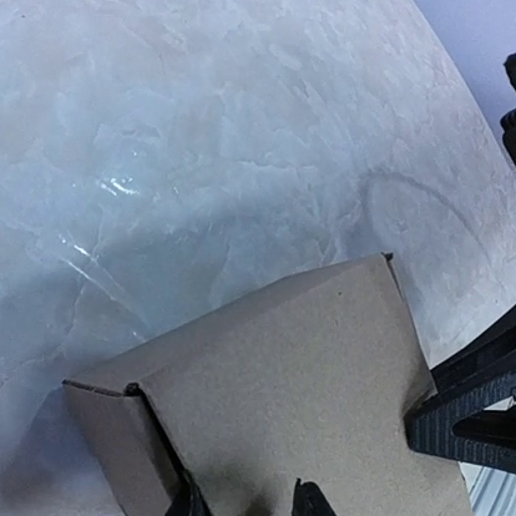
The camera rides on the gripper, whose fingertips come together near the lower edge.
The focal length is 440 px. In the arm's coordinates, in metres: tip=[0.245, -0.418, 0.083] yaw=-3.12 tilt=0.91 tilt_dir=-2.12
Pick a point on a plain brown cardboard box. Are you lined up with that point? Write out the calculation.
Plain brown cardboard box: at (294, 382)
Where the gripper would land if lowered straight down: (245, 499)
Offset right in the image: about 0.018 m
Offset up in the image: about 0.029 m
Image right, in the arm's axes = (cos(yaw), sin(yaw)) = (cos(-3.12), sin(-3.12)) = (-1.000, -0.022)
Image up, in the arm's axes = (-sin(yaw), cos(yaw)) = (0.022, -1.000)
Move = offset right * image right + offset up * image up = 0.018 * (-1.000, -0.022) + 0.029 * (0.022, -1.000) = (-0.017, -0.029) m
Goal = tip + move = (0.245, -0.418) + (-0.017, -0.029) = (0.228, -0.447) m
Length of the move = sqrt((-0.017)^2 + (-0.029)^2) = 0.034 m
Lined up (within 0.02 m)? 0.034 >= 0.02, so no
